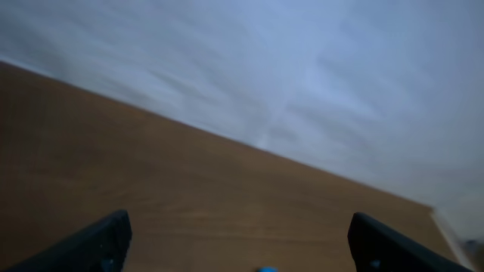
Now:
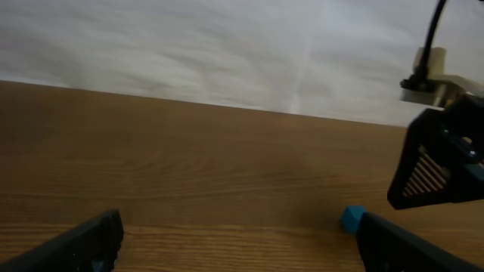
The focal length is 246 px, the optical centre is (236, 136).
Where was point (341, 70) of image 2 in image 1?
[311, 125]
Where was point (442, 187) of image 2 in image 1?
moved
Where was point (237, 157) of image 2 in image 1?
[190, 194]
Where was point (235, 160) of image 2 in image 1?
[188, 197]
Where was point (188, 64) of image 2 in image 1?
[173, 86]
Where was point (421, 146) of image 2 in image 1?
moved
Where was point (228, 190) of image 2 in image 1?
[171, 230]
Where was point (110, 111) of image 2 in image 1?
[88, 117]
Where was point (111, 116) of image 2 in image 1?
[88, 125]
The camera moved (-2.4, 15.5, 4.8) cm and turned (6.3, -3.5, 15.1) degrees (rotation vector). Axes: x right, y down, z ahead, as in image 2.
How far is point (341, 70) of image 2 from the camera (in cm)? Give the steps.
In image 1: (311, 125)
Lens distortion: small
Without the rotation = (311, 125) rotated by (-6.3, 3.5, -15.1) degrees = (325, 130)
Parallax in y = 130 - 70 = 60 px
Pixels from centre = 130 - 136 = -6 px
Depth = (focal length × move down - pixels from centre × move ahead) / parallax = (246 × 15.5 - (-6) × 4.8) / 60 = (3813 - (-28.8)) / 60 = 3841.8 / 60 = 64.0 cm
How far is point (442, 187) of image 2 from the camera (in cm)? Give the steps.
In image 1: it moved, so can't triangulate
Estimated depth ≈ 18.9 cm
